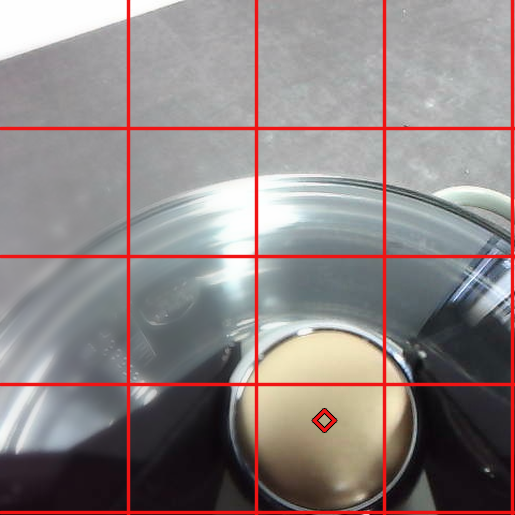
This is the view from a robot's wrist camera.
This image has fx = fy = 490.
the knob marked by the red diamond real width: 3.4 cm
